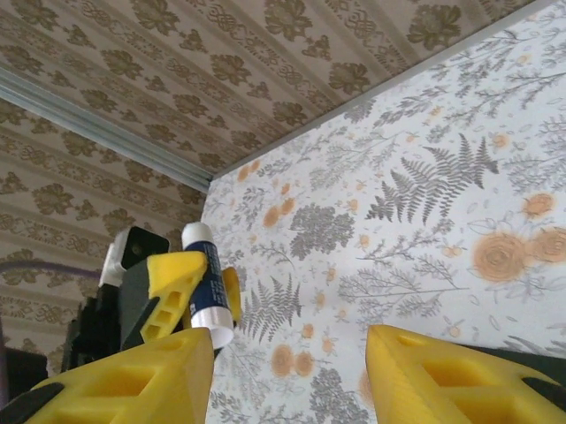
[request] What's the front-to-back distance from the spot at pixel (x=534, y=348) to the spot at pixel (x=279, y=196), relative to the camera in mm? Answer in a sentence.
[reply] The spot at pixel (x=279, y=196) is farther from the camera than the spot at pixel (x=534, y=348) by 344mm.
[request] Which one is less deep in the scene, the spot at pixel (x=247, y=175) or the spot at pixel (x=378, y=103)? Answer in a sentence.
[reply] Comparing how far the spot at pixel (x=247, y=175) and the spot at pixel (x=378, y=103) are from the camera, the nearer is the spot at pixel (x=378, y=103).
[request] Compute the depth of the spot at pixel (x=237, y=55) in camera coordinates. Measure in mm. Answer in a sentence.
[reply] In this image, the depth of the spot at pixel (x=237, y=55) is roughly 547mm.
